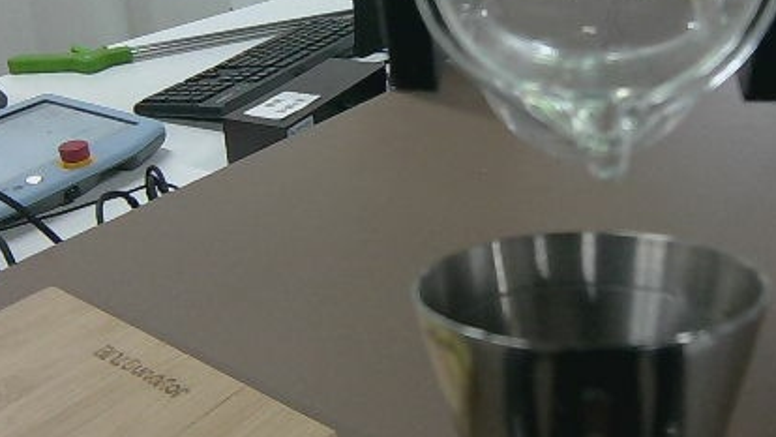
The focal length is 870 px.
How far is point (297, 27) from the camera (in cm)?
142.5
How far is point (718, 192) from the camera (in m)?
0.702
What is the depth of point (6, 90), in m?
1.171
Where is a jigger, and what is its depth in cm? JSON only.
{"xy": [591, 392], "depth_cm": 10.6}
